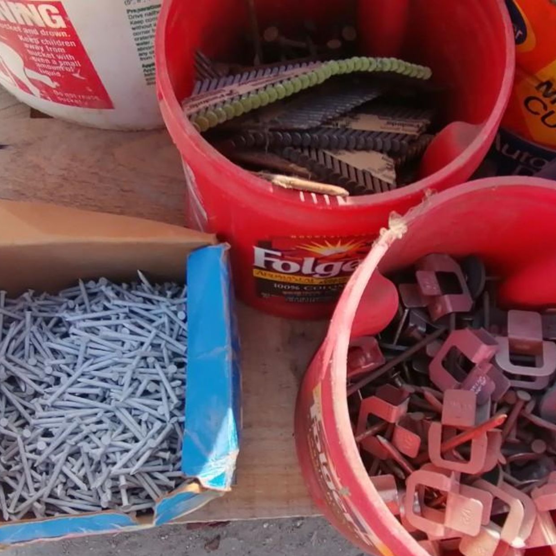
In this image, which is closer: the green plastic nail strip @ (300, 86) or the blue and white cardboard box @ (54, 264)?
The green plastic nail strip.
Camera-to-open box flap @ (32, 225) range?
628 mm.
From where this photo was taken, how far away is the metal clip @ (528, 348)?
611 mm.
